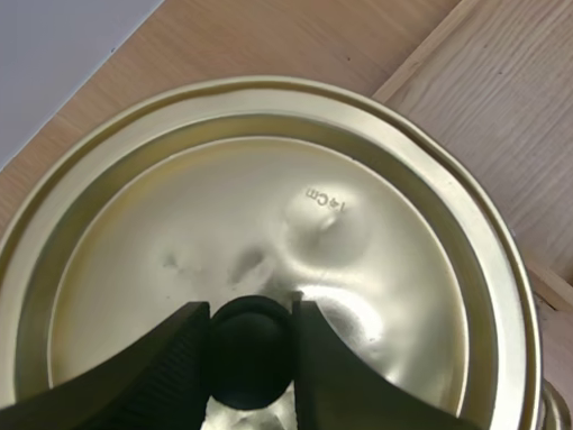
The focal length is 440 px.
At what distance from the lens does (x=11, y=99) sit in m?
0.28

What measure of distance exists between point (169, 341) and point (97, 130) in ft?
0.24

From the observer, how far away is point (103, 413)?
2.56 inches

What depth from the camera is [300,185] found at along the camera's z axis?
143 millimetres

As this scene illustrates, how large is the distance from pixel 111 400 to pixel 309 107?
0.10m

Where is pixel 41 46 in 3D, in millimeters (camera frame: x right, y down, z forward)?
(-158, -109, 281)

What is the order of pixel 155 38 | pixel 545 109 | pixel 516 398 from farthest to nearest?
pixel 155 38, pixel 545 109, pixel 516 398

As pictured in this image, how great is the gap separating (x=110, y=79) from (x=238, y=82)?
0.18 m

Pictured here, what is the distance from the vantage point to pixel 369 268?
0.14m

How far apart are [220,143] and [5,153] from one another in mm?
204

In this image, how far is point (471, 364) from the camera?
13.6 cm

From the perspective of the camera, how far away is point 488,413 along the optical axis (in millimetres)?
130

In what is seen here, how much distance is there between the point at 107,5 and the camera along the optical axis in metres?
0.28

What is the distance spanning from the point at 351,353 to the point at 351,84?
0.691 ft

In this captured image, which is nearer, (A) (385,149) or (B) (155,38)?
(A) (385,149)

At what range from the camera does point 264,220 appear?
14.2cm

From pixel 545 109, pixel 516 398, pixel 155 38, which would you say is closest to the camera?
pixel 516 398

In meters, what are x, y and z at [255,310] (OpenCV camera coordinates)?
(-0.008, 0.025, 0.118)

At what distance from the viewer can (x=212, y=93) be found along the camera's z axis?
0.14 meters

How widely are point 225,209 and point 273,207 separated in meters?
0.02

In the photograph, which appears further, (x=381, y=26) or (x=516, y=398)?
(x=381, y=26)

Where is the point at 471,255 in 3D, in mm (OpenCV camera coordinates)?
(57, 12, 134)

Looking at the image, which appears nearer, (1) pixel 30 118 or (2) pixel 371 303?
(2) pixel 371 303
